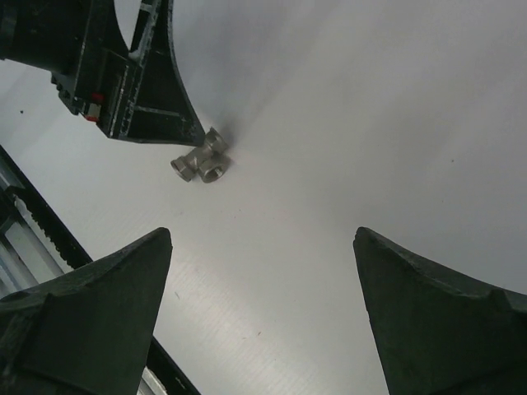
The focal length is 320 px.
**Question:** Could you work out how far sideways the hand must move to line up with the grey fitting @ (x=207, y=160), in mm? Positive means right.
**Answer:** -51

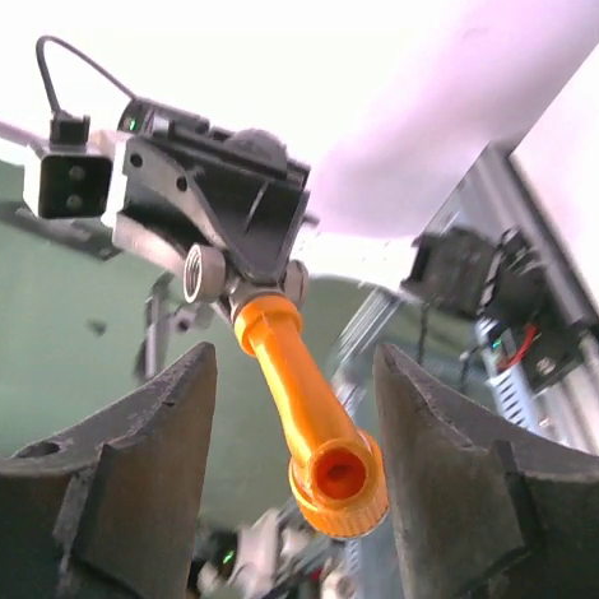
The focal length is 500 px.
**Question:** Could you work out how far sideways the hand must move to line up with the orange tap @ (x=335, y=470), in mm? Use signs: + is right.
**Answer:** +12

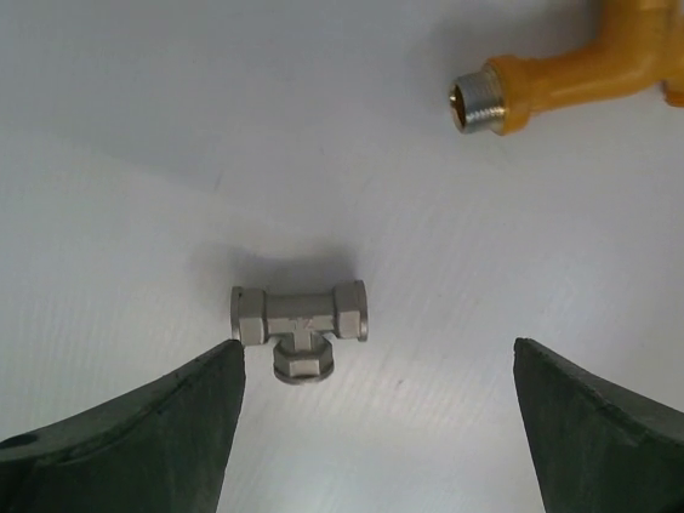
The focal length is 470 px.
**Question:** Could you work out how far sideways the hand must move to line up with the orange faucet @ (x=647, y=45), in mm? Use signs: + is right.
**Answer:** +96

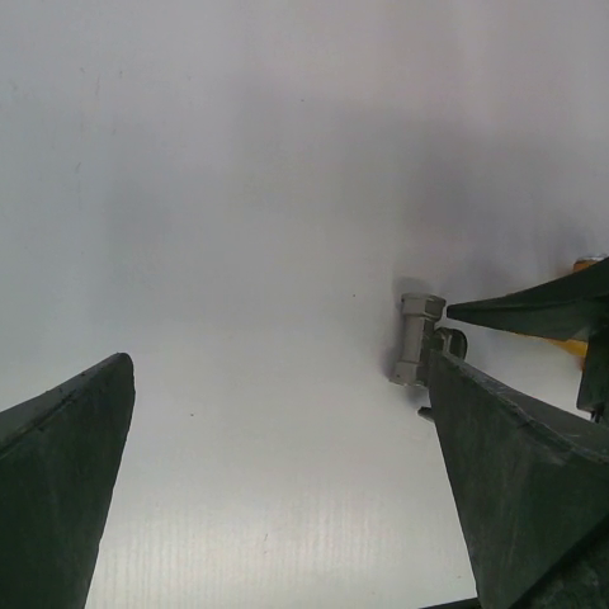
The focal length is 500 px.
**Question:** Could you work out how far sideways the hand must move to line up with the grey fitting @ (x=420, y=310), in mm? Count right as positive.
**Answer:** +78

